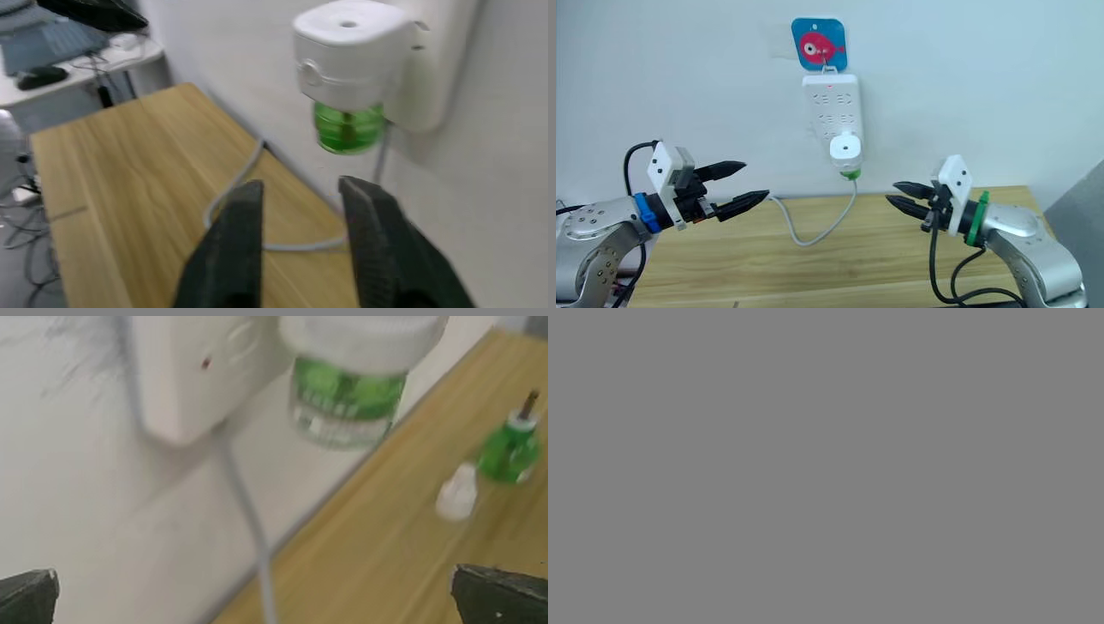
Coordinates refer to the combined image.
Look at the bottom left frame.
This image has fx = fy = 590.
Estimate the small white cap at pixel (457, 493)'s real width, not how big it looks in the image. around 0.026 m
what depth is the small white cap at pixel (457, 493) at around 0.441 m
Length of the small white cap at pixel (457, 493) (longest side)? around 0.046 m
